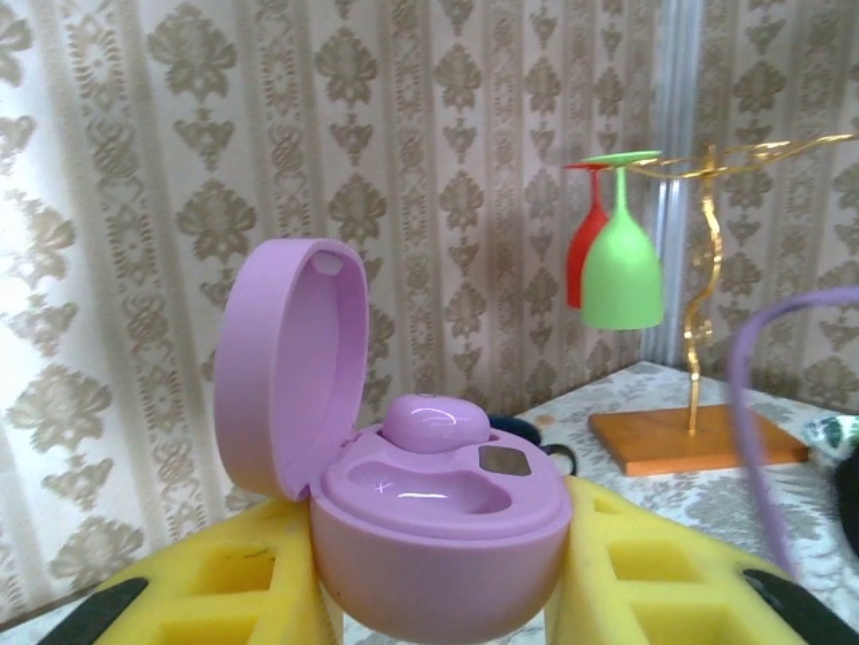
Gust hitting the lid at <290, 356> on its centre-facing side: would it move right or left in the photo?
left
Which way do you tap the lilac earbud at <424, 423>, right or left in this view, to close the gap between it and the lid?
left
